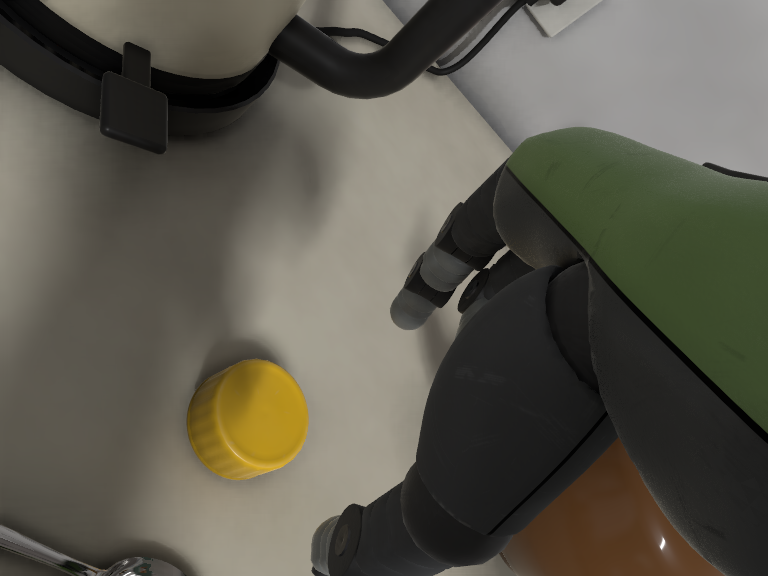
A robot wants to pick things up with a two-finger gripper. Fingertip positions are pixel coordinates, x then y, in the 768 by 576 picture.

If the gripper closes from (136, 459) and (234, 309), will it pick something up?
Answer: No

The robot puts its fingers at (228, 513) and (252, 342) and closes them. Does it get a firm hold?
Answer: Yes

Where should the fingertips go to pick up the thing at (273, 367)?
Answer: [[212, 348], [270, 498]]

